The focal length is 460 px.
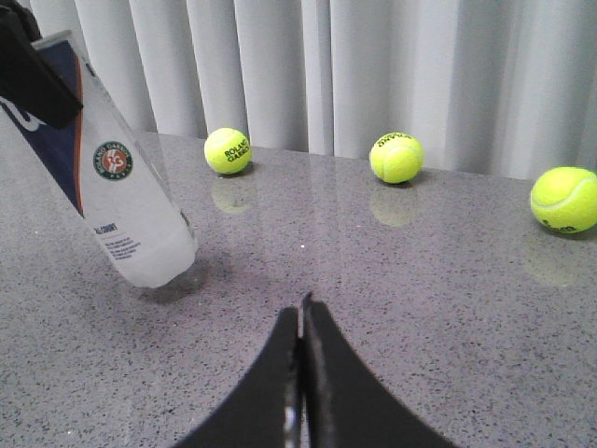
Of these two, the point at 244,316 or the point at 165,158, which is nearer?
the point at 244,316

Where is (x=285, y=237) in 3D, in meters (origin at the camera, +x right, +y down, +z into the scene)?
(-0.011, 0.027, 0.511)

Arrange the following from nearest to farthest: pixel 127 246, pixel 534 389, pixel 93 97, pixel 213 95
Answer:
pixel 534 389
pixel 93 97
pixel 127 246
pixel 213 95

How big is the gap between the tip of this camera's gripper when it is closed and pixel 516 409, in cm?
24.3

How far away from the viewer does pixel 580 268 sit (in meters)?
0.422

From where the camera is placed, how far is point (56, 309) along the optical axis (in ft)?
1.386

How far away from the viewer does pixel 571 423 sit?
0.282 metres

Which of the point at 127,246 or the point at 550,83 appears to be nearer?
the point at 127,246

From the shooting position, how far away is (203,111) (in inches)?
33.79

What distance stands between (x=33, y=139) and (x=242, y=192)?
12.68 inches

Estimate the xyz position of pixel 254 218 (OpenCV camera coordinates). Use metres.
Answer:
(-0.050, 0.007, 0.556)

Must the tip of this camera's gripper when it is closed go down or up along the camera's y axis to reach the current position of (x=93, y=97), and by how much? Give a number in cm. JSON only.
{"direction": "up", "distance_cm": 11.6}

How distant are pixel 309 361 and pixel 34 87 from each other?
29.9 centimetres

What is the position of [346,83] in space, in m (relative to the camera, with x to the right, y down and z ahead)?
(0.074, -0.189, 0.671)

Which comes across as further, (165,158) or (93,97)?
(165,158)

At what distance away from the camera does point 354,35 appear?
63.6cm

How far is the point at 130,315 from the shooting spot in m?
0.407

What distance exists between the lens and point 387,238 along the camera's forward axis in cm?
49.4

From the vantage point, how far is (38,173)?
753 mm

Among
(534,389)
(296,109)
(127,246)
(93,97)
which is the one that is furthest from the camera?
(296,109)

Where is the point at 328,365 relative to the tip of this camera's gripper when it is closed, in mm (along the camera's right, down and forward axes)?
(3, -4, -33)

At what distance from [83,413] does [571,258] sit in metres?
0.433

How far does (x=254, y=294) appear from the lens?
1.380 ft

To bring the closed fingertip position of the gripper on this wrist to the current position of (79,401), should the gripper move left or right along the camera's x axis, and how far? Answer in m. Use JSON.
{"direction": "left", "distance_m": 0.154}

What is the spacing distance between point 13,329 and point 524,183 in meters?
0.586

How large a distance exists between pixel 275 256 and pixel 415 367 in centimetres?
19.2

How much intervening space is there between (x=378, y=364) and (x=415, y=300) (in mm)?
83
